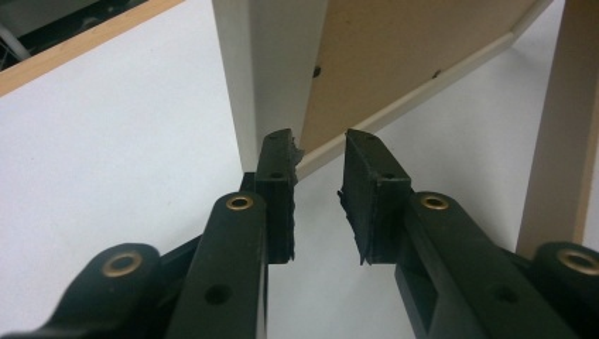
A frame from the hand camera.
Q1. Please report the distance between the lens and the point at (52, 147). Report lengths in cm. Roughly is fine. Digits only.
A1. 23

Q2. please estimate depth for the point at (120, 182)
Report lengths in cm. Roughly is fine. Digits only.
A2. 20

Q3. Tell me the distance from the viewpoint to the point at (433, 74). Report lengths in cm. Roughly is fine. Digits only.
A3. 21

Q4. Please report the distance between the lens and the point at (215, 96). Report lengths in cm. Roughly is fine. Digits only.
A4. 25

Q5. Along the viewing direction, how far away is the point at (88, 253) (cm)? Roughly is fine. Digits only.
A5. 17

